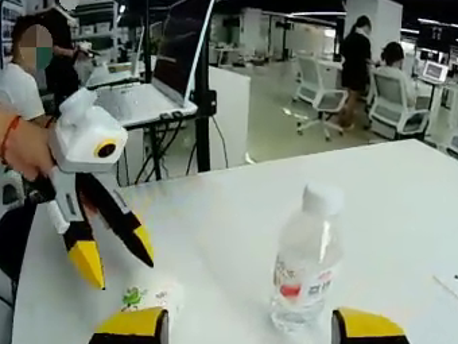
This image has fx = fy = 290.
Width across the bottle, please. (Unit: mm) No need to be exact. Leave out the unit.

57

